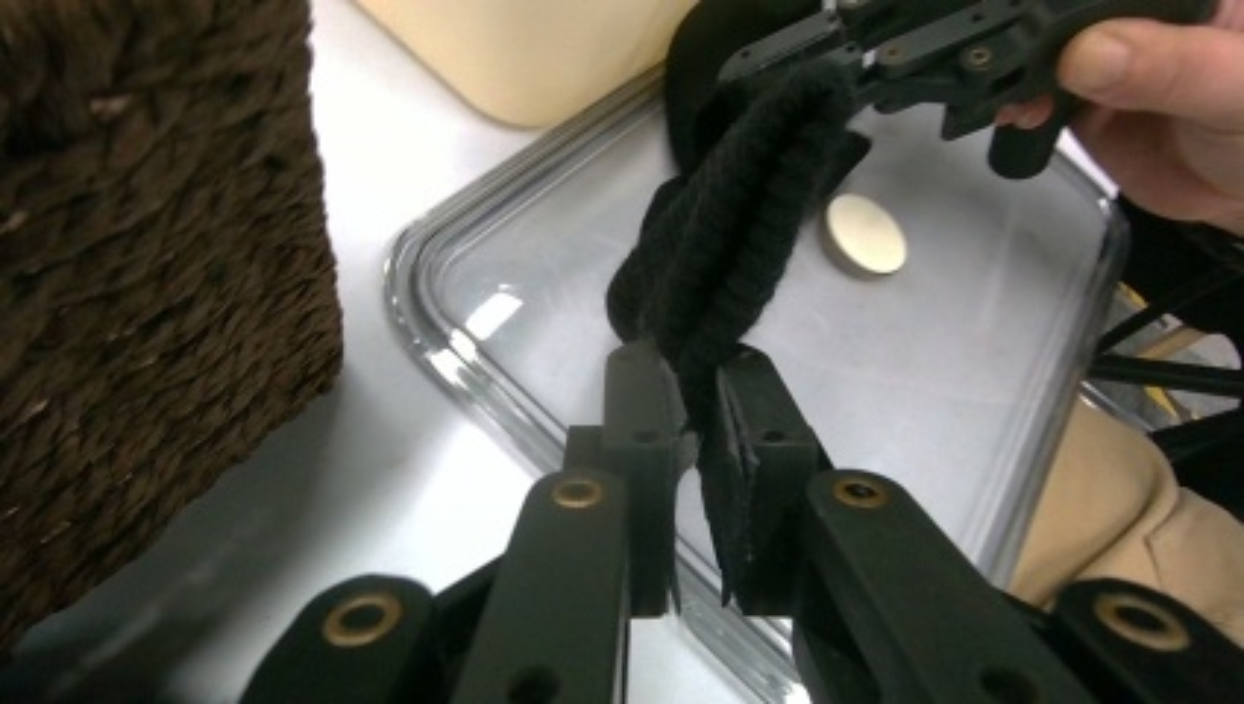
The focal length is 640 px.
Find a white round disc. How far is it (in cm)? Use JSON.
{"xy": [866, 239], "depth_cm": 23.7}
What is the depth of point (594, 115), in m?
0.224
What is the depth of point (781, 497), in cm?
7.6
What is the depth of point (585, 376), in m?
0.183
